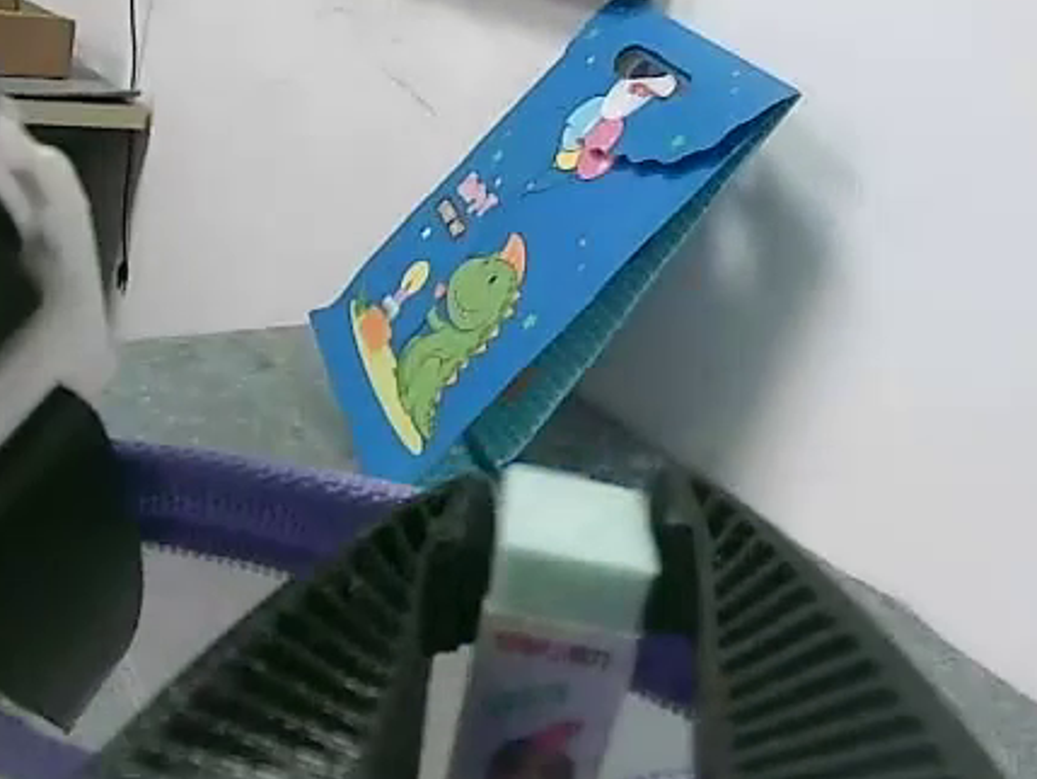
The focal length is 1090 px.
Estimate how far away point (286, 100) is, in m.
0.866
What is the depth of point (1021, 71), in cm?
46.5
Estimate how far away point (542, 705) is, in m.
0.123
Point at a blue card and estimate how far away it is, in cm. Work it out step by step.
Pixel: (535, 252)
Edge pixels: (353, 446), (728, 51)
Size in the image = √((728 - 353)² + (446 - 51)²) = 545 px
Actual size ≈ 25.4 cm
Depth = focal length · actual size / size in the image = 1090 · 25.4 / 545 = 50.8 cm
